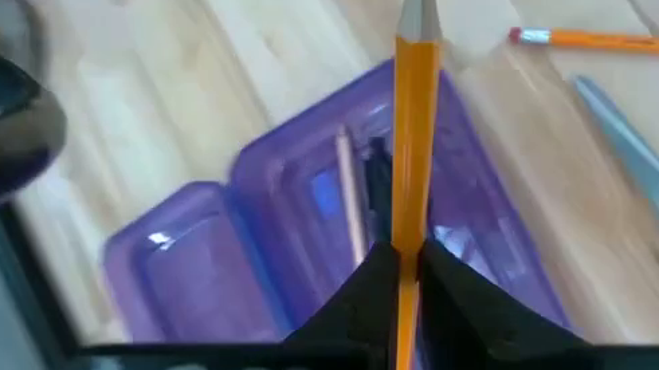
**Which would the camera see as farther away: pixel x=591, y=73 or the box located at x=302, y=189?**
the box located at x=302, y=189

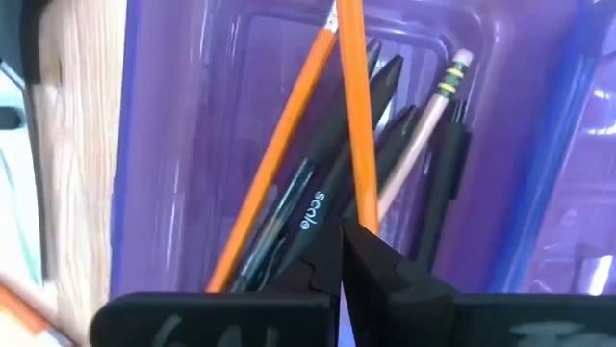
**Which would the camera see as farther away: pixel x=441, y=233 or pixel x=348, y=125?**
pixel x=441, y=233

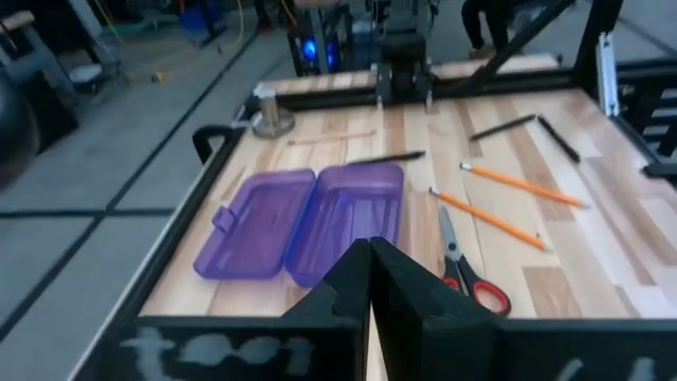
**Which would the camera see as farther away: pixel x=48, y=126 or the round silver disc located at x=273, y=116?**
pixel x=48, y=126

